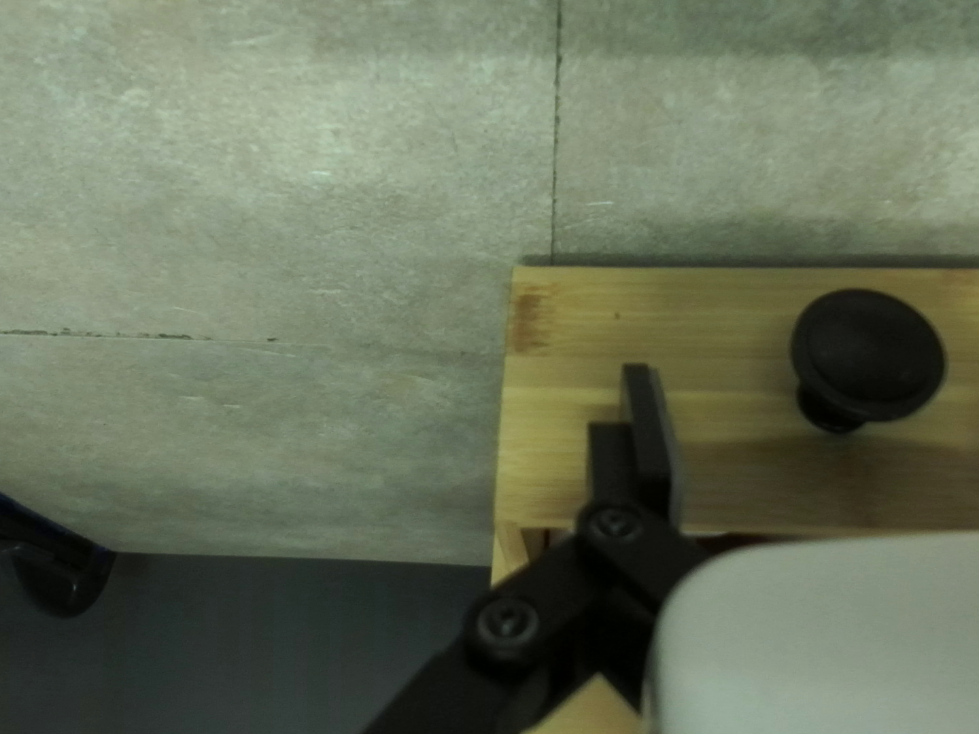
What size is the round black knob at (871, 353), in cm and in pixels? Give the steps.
Real span ≈ 3.2 cm
Opposite edges: (795, 373), (938, 336)
Apparent span = √((938 − 795)² + (373 − 336)²) = 148 px
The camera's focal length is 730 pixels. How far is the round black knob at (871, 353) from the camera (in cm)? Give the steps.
Distance from the camera = focal length × real span ÷ apparent span = 730 × 3.2 ÷ 148 = 15.8 cm
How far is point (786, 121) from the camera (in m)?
0.16
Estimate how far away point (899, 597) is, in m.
0.07
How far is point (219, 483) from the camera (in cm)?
38.3
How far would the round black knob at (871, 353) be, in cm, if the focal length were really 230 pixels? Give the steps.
Distance from the camera = focal length × real span ÷ apparent span = 230 × 3.2 ÷ 148 = 5.0 cm
